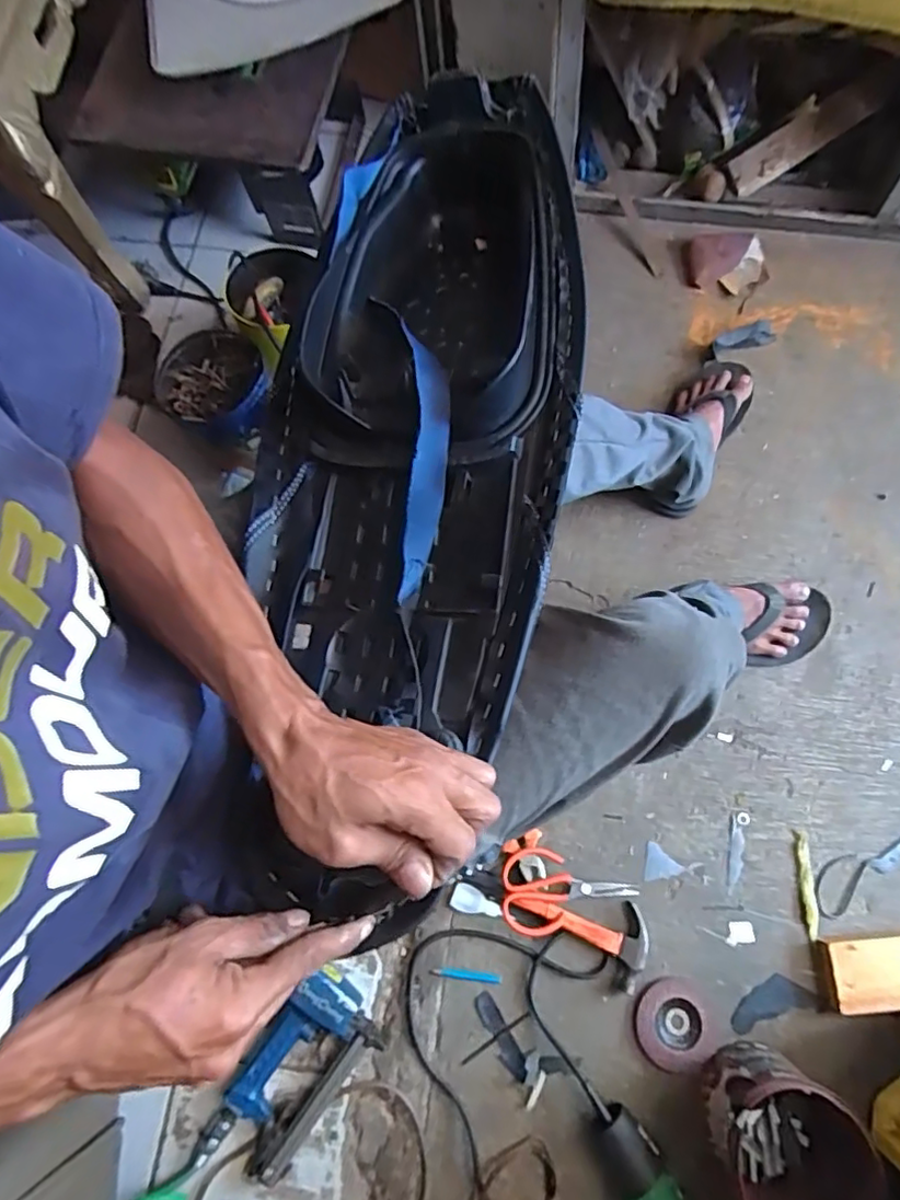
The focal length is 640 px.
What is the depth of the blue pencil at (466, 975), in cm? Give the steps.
Edges: (434, 970), (500, 980)
Physical span across the line of sight: about 8.4 cm
Span in pixels = sqrt((500 - 434)^2 + (980 - 970)^2) = 67 px
Distance from the camera = focal length * physical span / span in pixels = 640 * 8.4 / 67 = 80.2 cm
